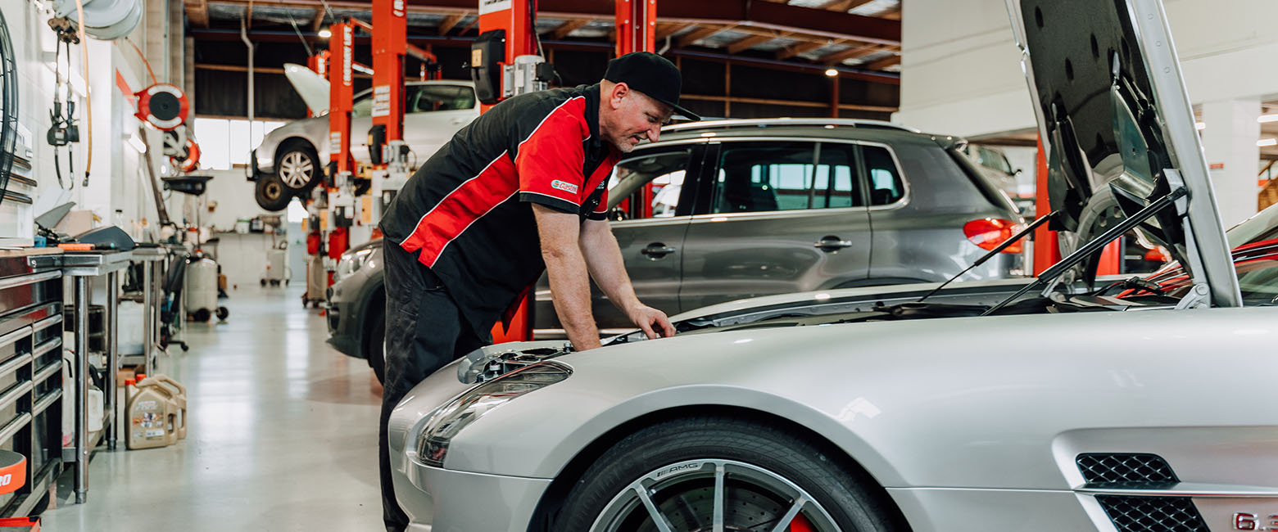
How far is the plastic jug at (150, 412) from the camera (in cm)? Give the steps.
Opposite edges: (154, 376), (154, 448)
True size ≈ 29.7 cm
Size in pixels = 448 - 376 = 72 px
Focal length ≈ 890 px
Distance from the camera = focal length · true size / size in pixels = 890 · 29.7 / 72 = 367.1 cm
